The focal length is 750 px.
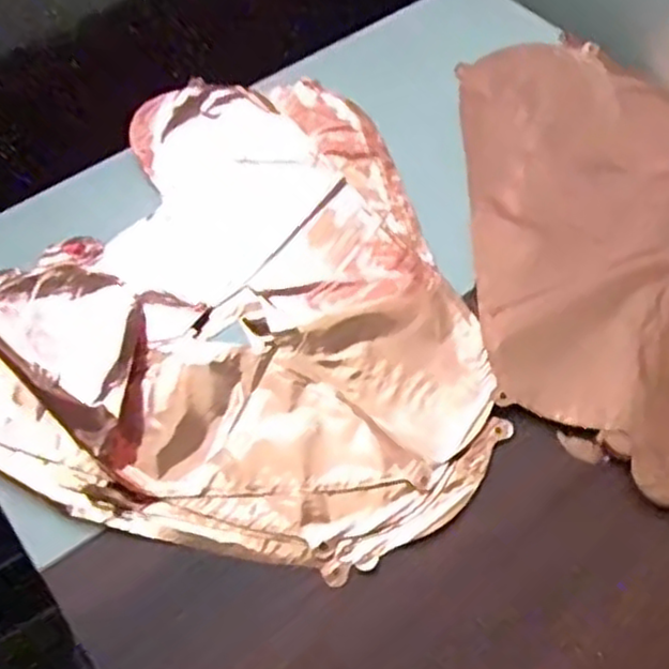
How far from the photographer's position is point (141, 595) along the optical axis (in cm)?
40.3

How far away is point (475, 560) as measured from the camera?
0.40 metres

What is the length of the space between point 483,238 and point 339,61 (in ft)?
0.83

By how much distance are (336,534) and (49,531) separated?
163 mm

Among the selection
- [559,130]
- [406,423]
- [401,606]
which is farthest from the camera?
[559,130]

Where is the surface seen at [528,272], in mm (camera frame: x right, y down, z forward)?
(133, -41, 522)

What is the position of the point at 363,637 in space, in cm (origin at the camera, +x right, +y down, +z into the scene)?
(1.5, 15.9, 37.7)

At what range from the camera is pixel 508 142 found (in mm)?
598

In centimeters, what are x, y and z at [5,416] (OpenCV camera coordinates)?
(-20.1, 5.2, 47.0)

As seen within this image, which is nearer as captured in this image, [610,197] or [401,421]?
[401,421]

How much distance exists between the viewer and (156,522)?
0.42 metres

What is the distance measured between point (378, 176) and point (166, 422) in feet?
0.82

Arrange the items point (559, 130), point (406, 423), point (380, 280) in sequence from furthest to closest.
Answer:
1. point (559, 130)
2. point (380, 280)
3. point (406, 423)

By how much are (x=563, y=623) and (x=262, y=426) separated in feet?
0.68

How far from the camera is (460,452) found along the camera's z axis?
0.43 m

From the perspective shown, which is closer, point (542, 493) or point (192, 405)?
point (542, 493)

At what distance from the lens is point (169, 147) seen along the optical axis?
61.3cm

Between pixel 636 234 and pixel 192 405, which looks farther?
pixel 636 234

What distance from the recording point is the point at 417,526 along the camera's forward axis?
1.341 ft

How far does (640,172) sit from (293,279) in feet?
0.89

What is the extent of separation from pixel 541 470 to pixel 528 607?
0.267ft

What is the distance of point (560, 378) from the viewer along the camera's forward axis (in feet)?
1.51

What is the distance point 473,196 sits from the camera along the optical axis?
1.849ft
